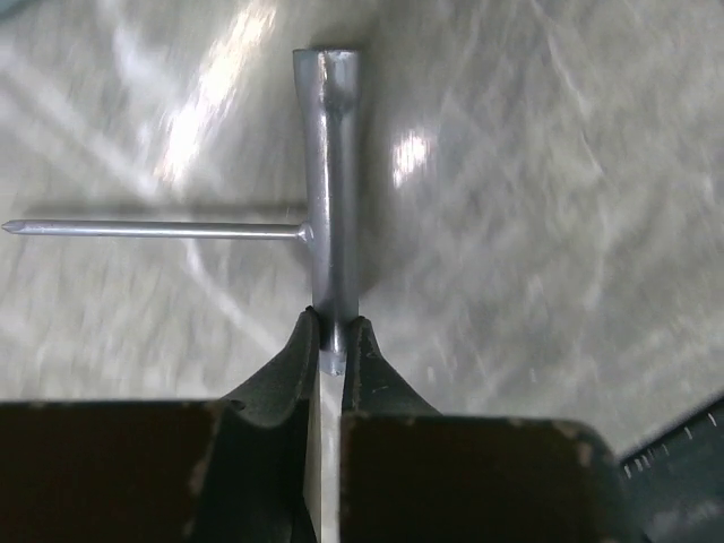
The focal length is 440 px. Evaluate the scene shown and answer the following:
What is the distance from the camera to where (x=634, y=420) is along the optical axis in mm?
207

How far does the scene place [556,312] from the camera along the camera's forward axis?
0.172m

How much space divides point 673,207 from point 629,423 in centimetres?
11.1

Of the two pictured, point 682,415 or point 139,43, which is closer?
point 139,43

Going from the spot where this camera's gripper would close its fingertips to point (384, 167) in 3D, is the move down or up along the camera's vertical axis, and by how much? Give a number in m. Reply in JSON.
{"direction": "up", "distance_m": 0.051}

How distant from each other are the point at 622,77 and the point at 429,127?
5.8 centimetres

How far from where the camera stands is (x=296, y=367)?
0.321 ft

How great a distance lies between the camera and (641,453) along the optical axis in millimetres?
219

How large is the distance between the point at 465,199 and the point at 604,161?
0.151 feet

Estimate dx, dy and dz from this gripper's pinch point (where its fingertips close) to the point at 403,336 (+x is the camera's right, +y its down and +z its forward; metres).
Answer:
(0.023, 0.007, 0.025)

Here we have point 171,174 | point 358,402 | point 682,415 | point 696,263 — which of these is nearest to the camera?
point 358,402

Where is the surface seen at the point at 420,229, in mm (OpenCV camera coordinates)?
(20, -15, 151)

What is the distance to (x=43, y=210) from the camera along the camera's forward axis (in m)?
0.141

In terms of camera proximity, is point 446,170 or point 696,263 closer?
point 446,170

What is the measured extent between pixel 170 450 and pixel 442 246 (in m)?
0.132

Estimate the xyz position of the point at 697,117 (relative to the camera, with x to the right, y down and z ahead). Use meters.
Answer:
(0.105, -0.049, 0.136)

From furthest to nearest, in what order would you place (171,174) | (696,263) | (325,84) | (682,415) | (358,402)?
(682,415), (696,263), (171,174), (325,84), (358,402)

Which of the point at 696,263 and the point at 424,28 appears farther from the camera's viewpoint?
the point at 696,263

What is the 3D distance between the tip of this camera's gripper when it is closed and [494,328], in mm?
64

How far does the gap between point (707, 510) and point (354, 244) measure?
0.259m

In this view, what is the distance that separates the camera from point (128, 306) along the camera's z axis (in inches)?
6.33

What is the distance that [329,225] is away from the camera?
0.129m

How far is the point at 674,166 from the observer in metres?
0.144

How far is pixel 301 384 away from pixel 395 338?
0.292ft

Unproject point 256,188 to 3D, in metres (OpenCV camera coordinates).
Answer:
(-0.033, -0.027, 0.141)

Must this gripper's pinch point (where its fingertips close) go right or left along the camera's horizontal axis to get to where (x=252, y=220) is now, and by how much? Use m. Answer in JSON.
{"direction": "left", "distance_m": 0.030}

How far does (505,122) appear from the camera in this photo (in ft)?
0.440
